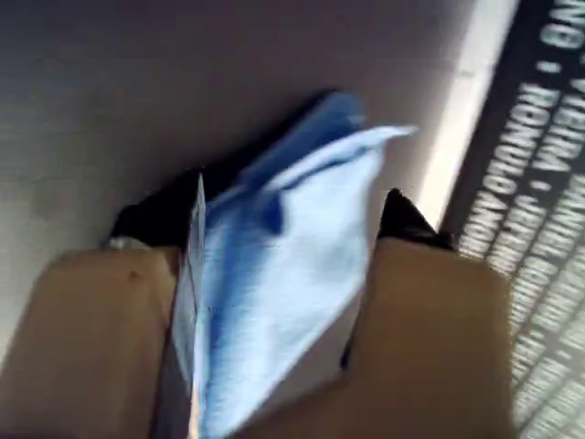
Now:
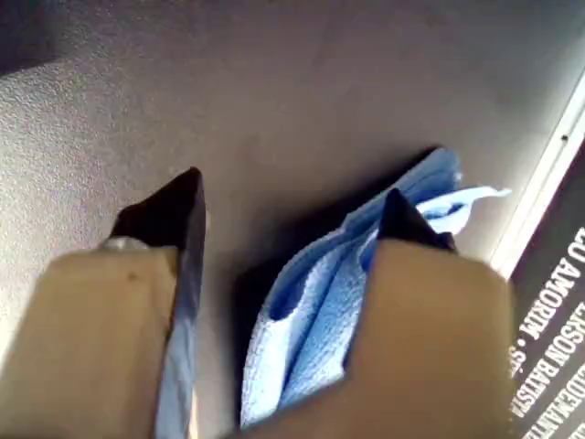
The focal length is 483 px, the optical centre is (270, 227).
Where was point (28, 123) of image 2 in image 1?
out of view
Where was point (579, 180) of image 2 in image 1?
[491, 115]
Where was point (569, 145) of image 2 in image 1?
[476, 81]
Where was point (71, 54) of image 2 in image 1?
out of view
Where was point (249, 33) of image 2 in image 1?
out of view
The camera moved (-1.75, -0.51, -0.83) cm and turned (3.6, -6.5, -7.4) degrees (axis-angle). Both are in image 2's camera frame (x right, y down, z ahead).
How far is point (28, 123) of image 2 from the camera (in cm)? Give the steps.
Same point in image 1: out of view, so can't triangulate
Depth ≈ 8.8 cm
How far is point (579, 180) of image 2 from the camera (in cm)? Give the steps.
Same point in image 1: (491, 115)
Lens distortion: small
Without the rotation = (491, 115) rotated by (-3.6, 6.5, 7.4) degrees = (570, 175)
Shift in x = 570 - 579 = -9 px, too small to triangulate
Depth ≈ 54.1 cm
